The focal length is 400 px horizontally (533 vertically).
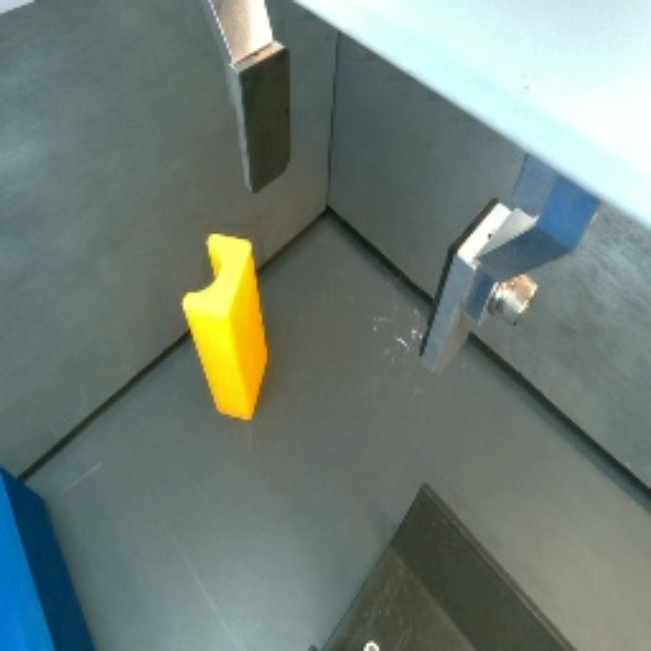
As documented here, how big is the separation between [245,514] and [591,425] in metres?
0.257

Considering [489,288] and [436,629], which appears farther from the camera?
[436,629]

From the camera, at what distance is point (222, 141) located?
35.0cm

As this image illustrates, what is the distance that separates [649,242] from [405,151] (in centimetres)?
19.3

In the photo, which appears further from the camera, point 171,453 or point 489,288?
point 171,453

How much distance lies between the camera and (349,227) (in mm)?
408

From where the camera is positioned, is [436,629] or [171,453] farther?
[171,453]

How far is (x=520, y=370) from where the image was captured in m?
0.315

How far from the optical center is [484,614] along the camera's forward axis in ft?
0.758

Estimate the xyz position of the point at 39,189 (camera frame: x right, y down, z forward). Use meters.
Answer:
(-0.200, -0.075, 0.282)

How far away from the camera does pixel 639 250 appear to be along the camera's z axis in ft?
0.912

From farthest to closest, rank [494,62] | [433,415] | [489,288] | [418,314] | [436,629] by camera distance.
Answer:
[418,314]
[433,415]
[436,629]
[489,288]
[494,62]

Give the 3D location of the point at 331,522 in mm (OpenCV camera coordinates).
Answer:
(10, 101, 276)

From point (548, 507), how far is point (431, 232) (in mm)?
186

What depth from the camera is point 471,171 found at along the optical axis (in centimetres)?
33.7

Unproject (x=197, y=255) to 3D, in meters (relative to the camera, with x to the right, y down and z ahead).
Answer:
(-0.104, -0.047, 0.342)

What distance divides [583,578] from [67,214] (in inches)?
16.00

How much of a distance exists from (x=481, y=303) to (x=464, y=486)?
7.90 inches

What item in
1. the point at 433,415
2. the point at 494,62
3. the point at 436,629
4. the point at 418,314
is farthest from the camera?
the point at 418,314

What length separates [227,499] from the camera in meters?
0.284

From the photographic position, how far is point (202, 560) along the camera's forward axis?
0.871ft

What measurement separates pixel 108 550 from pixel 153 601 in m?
0.044

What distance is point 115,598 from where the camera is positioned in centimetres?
25.5
